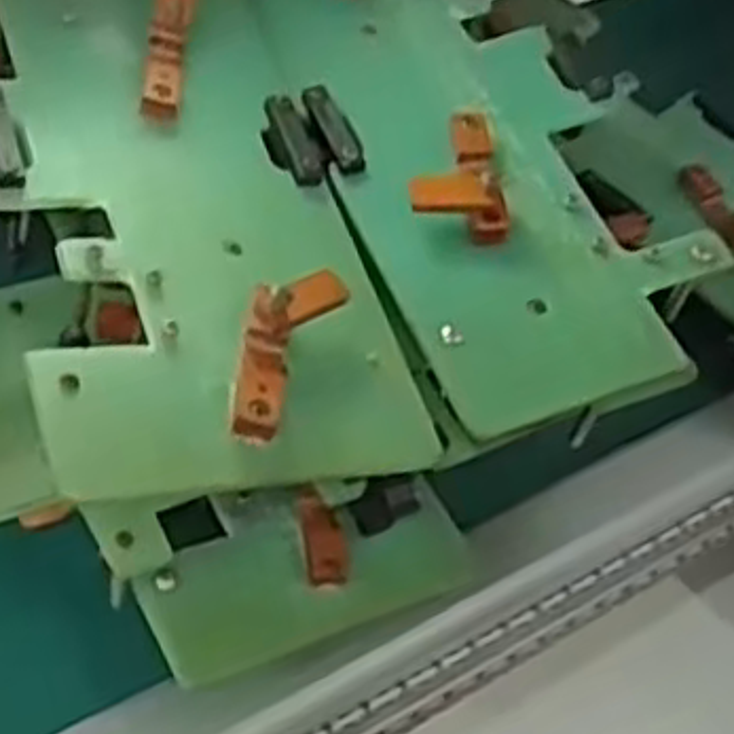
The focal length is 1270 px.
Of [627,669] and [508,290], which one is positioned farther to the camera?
[627,669]

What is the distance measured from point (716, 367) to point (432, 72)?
22.9 centimetres

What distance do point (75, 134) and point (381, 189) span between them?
121 millimetres

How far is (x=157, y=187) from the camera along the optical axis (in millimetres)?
466

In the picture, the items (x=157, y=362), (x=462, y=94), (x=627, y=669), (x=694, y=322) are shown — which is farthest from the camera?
(x=627, y=669)

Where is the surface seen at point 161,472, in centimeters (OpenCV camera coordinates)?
(-6.2, 3.2, 38.1)

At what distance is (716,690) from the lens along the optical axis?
27.56 inches

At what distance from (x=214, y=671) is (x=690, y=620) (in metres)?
0.347

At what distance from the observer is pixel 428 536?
1.660ft

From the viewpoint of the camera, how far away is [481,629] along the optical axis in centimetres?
53.9

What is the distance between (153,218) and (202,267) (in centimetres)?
2.7

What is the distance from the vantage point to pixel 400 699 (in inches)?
20.17

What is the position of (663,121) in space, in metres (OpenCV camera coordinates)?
(0.165, -0.137, 0.726)

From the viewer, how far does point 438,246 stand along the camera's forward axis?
0.495 metres

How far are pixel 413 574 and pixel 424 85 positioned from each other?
20.2 centimetres

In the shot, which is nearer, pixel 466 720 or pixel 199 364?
pixel 199 364

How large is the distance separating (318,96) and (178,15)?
0.065m

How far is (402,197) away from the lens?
502mm

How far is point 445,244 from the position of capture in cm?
49.6

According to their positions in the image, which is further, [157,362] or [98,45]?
[98,45]

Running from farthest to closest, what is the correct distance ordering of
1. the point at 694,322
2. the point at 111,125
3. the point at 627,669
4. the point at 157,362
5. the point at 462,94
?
the point at 627,669 > the point at 694,322 > the point at 462,94 > the point at 111,125 > the point at 157,362

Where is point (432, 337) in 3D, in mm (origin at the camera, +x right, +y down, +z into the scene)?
(24, -11, 476)

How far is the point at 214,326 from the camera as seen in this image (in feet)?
1.413
